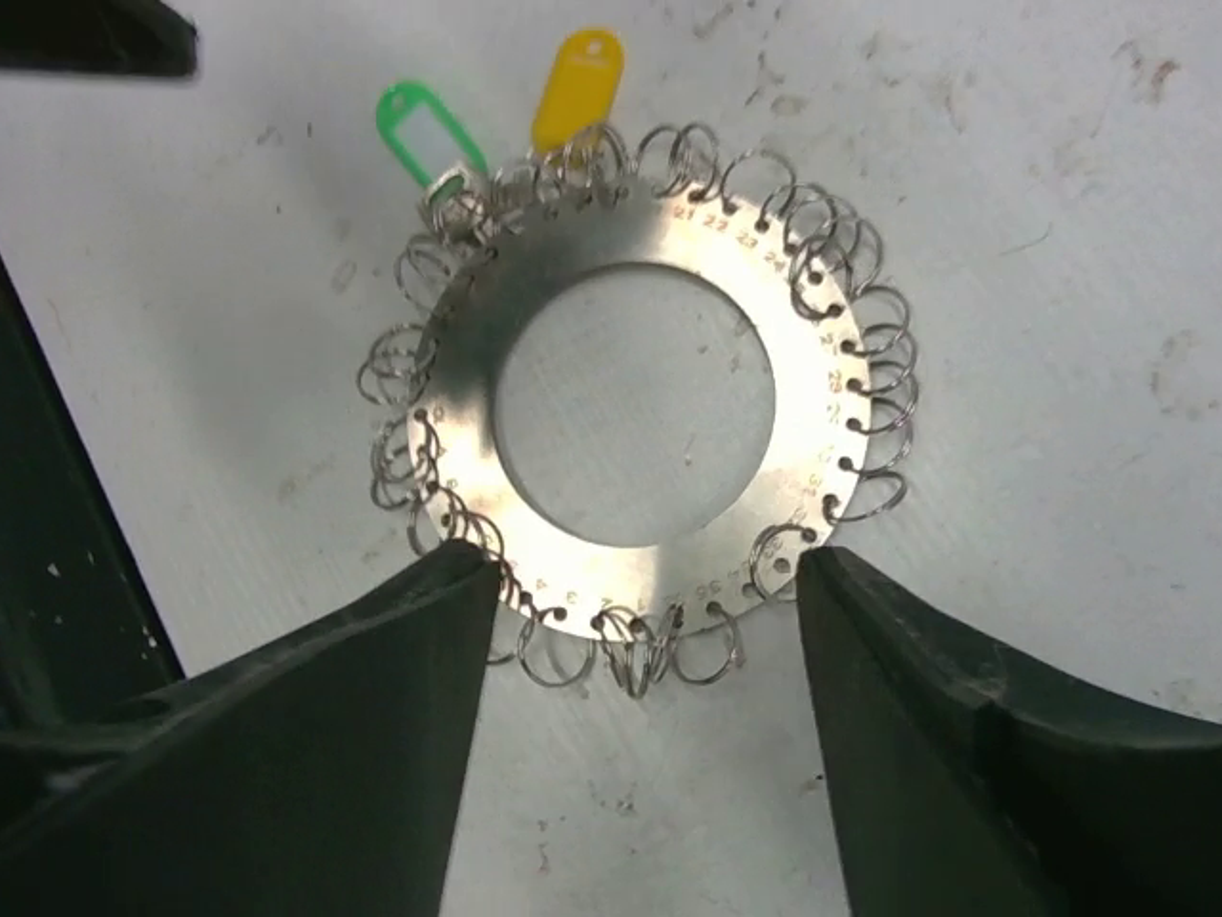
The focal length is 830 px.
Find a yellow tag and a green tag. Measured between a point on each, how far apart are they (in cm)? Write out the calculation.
Yellow tag: at (585, 77), depth ≈ 26.9 cm
Green tag: at (421, 132), depth ≈ 27.7 cm
Gap in the image plane ≈ 5.8 cm
Depth gap = 27.7 - 26.9 = 0.8 cm
Straight-line distance = √(gap in the image plane² + depth gap²) = √(5.8² + 0.8²) = 5.9 cm
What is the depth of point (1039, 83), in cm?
24.7
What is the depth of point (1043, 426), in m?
0.233
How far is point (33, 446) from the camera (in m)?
0.284
